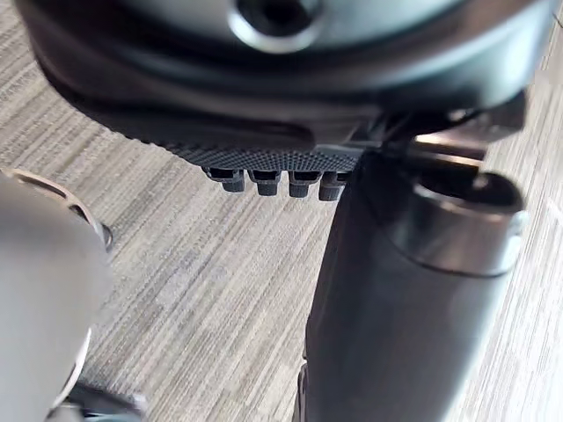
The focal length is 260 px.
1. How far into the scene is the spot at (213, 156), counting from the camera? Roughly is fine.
About 0.08 metres
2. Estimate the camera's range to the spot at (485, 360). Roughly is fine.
About 1.00 metres
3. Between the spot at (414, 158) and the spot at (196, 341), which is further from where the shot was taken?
The spot at (196, 341)
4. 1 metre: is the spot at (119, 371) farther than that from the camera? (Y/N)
N
